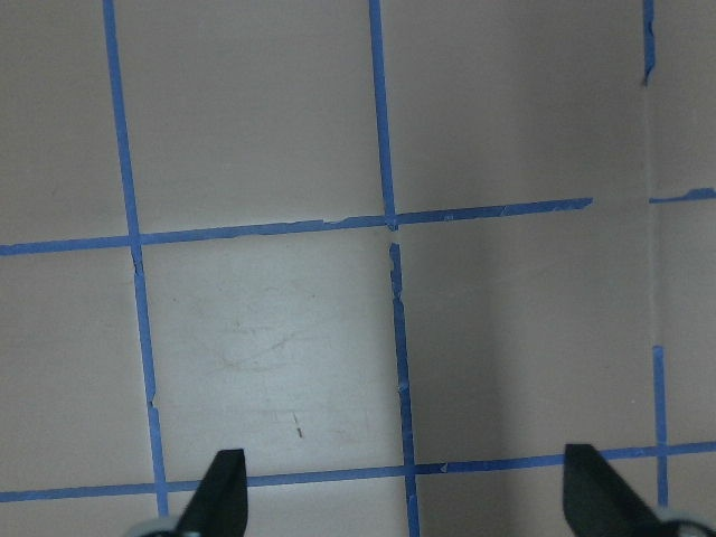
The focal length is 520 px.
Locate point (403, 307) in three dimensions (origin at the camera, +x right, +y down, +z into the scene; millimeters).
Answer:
(40, 34, 489)

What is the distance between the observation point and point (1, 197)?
1.587 ft

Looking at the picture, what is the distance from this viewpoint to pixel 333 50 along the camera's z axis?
47.0 centimetres

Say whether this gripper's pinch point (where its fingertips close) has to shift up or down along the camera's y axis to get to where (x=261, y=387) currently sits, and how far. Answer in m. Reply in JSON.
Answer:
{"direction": "down", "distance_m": 0.054}

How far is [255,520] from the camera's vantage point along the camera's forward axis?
50.7cm

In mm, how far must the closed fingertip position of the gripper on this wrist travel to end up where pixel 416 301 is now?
332

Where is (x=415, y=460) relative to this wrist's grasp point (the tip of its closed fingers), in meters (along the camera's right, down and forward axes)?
(0.040, 0.125, 0.340)

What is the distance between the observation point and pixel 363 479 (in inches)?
19.78

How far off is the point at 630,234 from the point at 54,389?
565mm

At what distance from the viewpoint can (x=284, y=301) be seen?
490 mm

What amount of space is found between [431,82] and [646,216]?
234 millimetres

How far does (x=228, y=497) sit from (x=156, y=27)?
467mm

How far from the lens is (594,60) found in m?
0.469

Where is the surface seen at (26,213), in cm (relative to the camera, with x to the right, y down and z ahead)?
(-31.4, -5.4, 48.5)

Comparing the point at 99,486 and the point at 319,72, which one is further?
the point at 99,486

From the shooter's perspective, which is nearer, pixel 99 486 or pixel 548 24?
pixel 548 24

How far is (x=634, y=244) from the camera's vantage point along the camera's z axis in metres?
0.482

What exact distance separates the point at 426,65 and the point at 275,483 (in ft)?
1.378

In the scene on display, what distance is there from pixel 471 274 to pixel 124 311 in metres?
0.329

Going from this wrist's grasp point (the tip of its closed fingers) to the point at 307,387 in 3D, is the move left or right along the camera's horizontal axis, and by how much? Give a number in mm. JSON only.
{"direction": "left", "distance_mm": 64}

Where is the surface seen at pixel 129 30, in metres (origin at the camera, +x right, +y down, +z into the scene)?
(-0.211, -0.218, 0.470)

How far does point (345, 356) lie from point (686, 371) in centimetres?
32.4

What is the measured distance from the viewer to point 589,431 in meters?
0.497

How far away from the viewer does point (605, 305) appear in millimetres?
487
